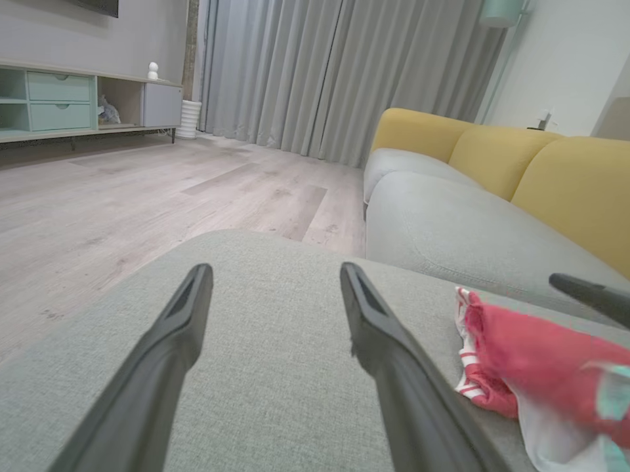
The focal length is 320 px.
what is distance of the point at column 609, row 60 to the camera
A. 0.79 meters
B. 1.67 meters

B

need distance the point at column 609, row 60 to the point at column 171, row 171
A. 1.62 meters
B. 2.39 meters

B

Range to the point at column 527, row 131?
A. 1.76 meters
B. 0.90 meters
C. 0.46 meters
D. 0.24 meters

A

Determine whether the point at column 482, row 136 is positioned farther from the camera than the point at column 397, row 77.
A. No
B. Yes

A

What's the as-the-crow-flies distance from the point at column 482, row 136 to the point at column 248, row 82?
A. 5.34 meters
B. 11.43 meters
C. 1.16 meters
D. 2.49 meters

D

